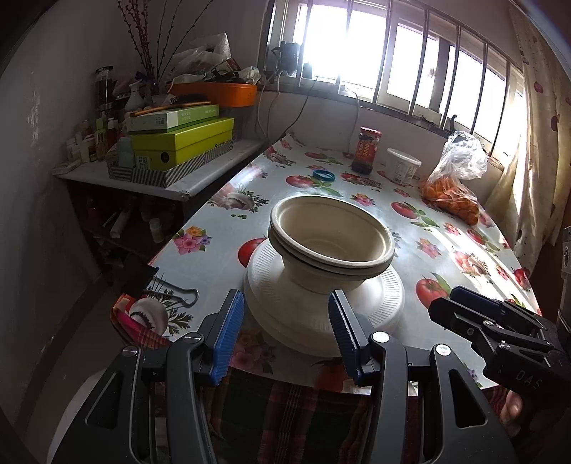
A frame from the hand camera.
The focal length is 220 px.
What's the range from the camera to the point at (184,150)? Maybe 0.413 m.
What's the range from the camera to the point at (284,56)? Maybe 0.604 m.
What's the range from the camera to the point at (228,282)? Maybe 0.238 m.
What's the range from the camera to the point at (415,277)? Maybe 0.276 m.
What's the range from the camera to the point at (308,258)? Maybe 0.172 m.
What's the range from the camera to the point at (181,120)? Maybe 0.411 m.
